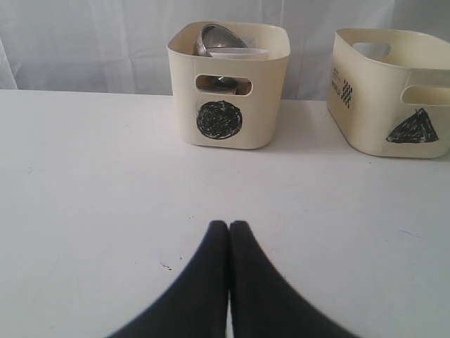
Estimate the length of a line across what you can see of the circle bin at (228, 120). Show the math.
Physical size ≈ 15.8 cm
Opposite edges: (171, 81), (282, 88)
Size in the image = √((282 - 171)² + (88 - 81)²) = 111 px
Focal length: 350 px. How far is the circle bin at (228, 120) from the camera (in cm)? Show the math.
Depth = focal length · physical size / size in the image = 350 · 15.8 / 111 = 49.8 cm
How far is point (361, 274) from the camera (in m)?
0.34
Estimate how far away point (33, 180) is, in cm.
45.0
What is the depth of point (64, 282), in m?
0.32
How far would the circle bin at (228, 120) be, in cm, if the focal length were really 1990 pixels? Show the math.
Depth = focal length · physical size / size in the image = 1990 · 15.8 / 111 = 283.3 cm
